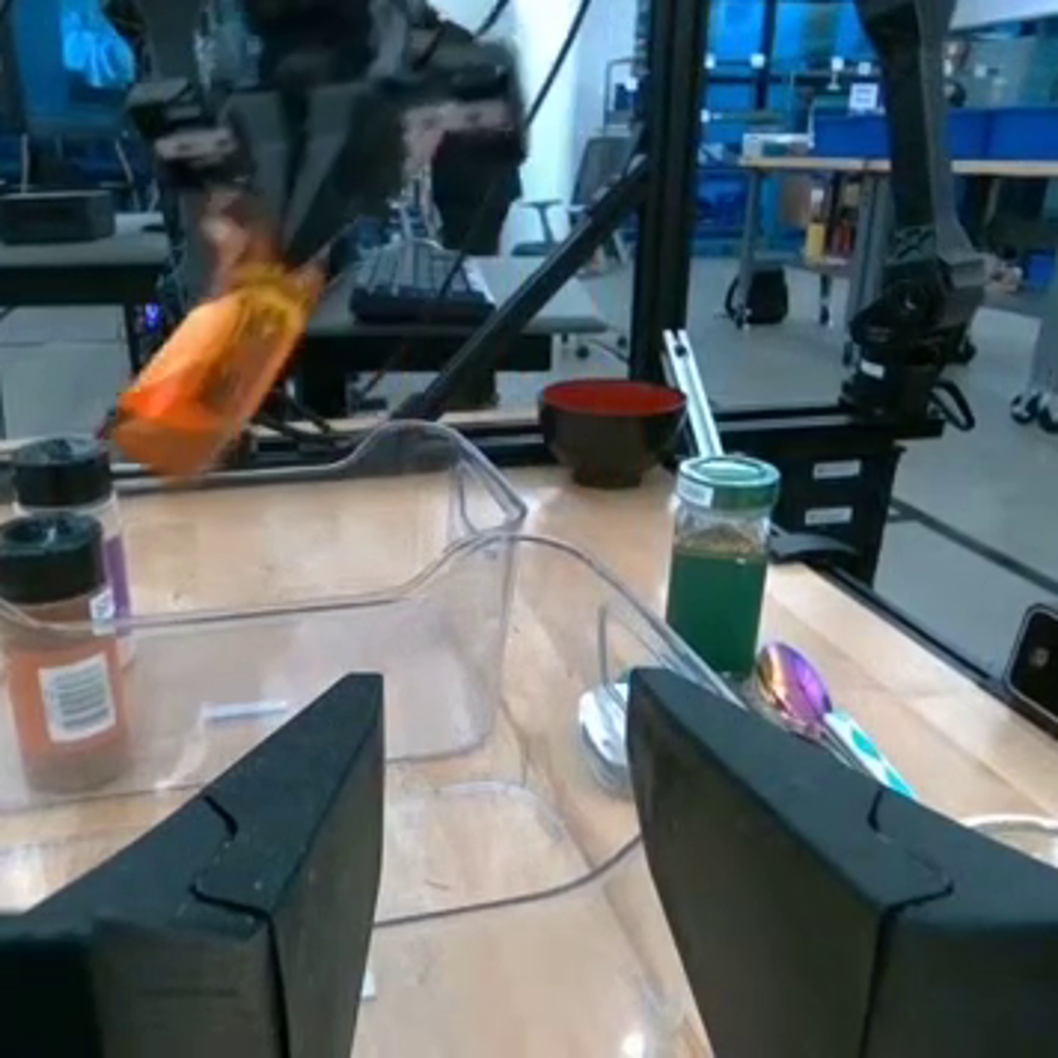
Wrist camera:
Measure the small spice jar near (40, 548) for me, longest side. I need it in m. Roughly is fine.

0.11

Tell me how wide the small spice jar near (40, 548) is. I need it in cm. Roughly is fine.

4

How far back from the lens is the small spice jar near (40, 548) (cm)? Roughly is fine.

36

